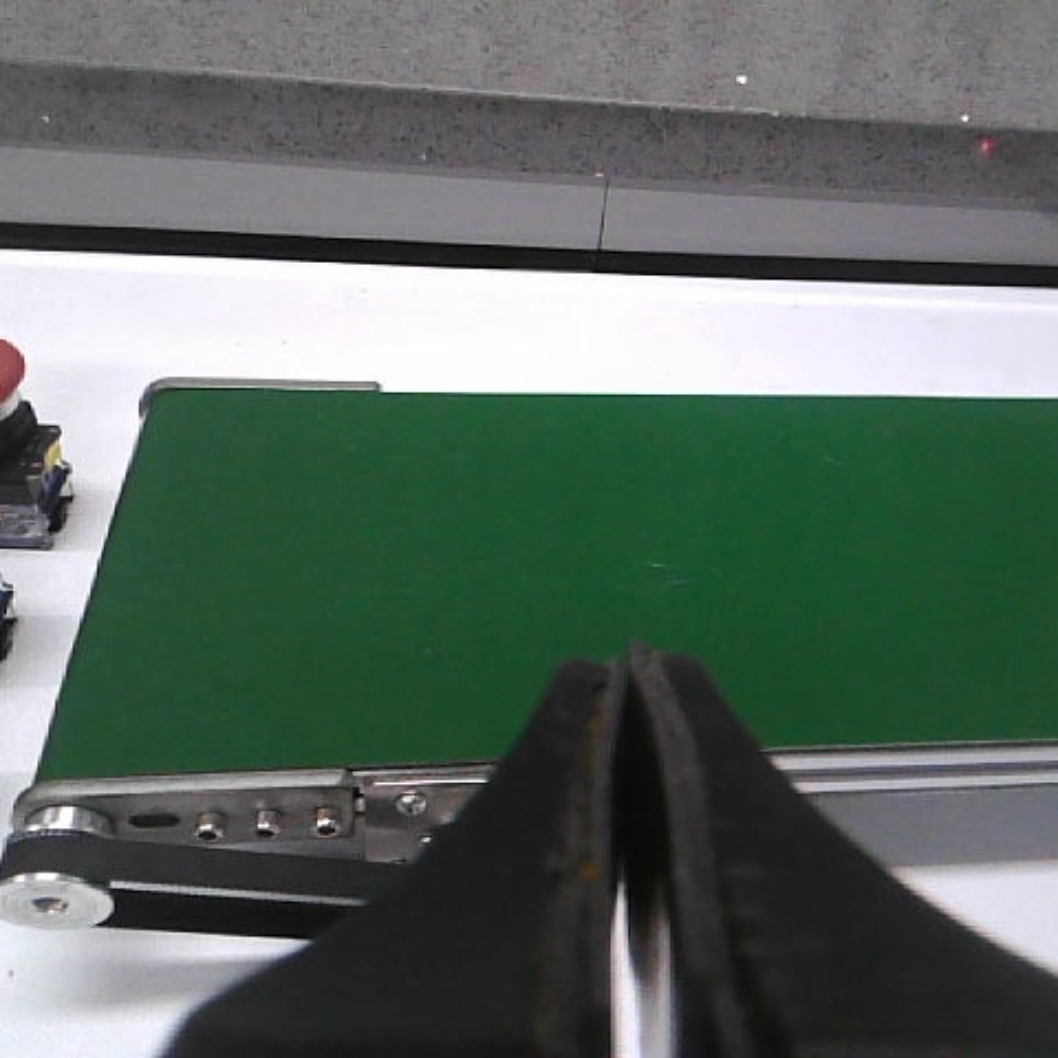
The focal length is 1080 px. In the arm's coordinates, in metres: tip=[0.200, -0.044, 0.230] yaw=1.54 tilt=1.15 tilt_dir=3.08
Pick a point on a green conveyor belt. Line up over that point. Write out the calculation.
Green conveyor belt: pixel (684, 554)
Spot straight below the gripper: below the image
Error right in the image ~ 0.040 m
Error up in the image ~ 0.171 m
Image right, in the arm's axes = (cos(yaw), sin(yaw)) = (cos(1.54), sin(1.54)) = (0.031, 1.000)
Image up, in the arm's axes = (-sin(yaw), cos(yaw)) = (-1.000, 0.031)
Move = error right * image right + error up * image up = 0.040 * (0.031, 1.000) + 0.171 * (-1.000, 0.031) = (-0.170, 0.045) m
New position = tip + move = (0.200, -0.044) + (-0.170, 0.045) = (0.030, 0.001) m
Distance to move = sqrt((-0.170)**2 + 0.045**2) = 0.176 m
Lined up to begin with (within 0.02 m)? 0.176 >= 0.02, so no
